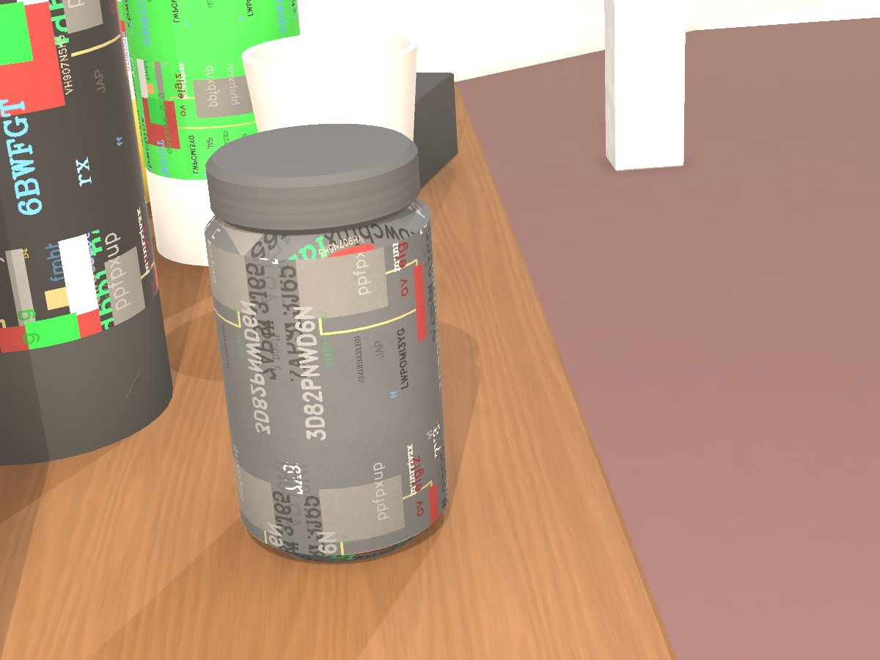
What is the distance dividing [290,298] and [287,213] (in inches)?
0.86

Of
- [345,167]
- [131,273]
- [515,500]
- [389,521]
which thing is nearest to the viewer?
[345,167]

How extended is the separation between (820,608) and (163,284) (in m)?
1.336

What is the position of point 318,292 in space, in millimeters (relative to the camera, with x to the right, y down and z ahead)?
(-31, -10, 351)

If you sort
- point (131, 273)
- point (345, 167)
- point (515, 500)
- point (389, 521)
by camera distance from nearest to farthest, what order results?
point (345, 167) → point (389, 521) → point (515, 500) → point (131, 273)

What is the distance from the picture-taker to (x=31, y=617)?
37.2 cm

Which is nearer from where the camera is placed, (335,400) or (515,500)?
(335,400)

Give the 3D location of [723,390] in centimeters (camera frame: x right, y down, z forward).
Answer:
(47.5, 10.1, 232.9)

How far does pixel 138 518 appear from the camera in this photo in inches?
16.44

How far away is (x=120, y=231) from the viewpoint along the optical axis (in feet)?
1.476

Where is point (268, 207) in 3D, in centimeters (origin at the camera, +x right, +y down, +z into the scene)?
(-4.3, -3.0, 34.7)

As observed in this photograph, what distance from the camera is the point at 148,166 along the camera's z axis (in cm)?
62.4

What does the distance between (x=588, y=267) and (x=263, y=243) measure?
2580 mm

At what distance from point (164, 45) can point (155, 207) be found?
7.9 centimetres

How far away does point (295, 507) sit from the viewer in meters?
0.377

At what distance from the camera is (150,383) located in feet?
1.559

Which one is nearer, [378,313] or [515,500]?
[378,313]

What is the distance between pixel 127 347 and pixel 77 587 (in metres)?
0.101

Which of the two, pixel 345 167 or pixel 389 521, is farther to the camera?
pixel 389 521

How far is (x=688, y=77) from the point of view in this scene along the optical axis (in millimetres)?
4442

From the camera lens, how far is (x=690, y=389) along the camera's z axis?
7.673 feet

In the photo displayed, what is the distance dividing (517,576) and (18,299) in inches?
7.06

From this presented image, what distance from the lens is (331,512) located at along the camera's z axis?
1.233 feet
